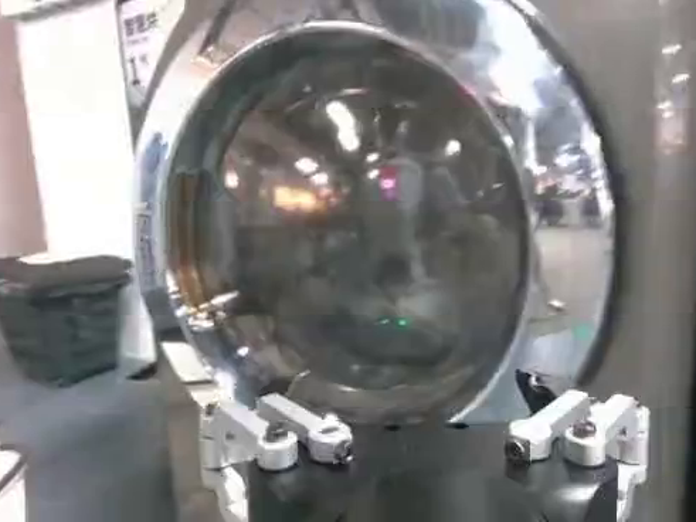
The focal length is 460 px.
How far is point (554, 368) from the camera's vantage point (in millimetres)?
390

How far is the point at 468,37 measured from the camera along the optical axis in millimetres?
389

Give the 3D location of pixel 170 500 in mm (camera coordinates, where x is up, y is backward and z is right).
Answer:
(-517, -1027, -381)

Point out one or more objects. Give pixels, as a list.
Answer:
- dryer door (363, 213)

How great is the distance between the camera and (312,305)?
55.8cm

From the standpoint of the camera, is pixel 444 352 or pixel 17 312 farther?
pixel 17 312

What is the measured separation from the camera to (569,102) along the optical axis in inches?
14.44

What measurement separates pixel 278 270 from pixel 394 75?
26.2 centimetres

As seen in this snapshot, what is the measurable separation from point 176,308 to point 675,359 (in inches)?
20.77

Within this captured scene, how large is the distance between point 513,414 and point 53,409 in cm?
158.7

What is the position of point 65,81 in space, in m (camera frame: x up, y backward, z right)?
(0.707, -1.935, -1.107)

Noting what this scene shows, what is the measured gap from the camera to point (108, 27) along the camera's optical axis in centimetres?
175.4

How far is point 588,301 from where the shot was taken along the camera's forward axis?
37.8 cm

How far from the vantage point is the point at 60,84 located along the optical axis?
1.95 m

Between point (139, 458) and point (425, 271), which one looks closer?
point (425, 271)

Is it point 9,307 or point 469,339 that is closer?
point 469,339

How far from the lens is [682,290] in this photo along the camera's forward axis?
38.5cm

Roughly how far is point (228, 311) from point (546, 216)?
1.283 feet
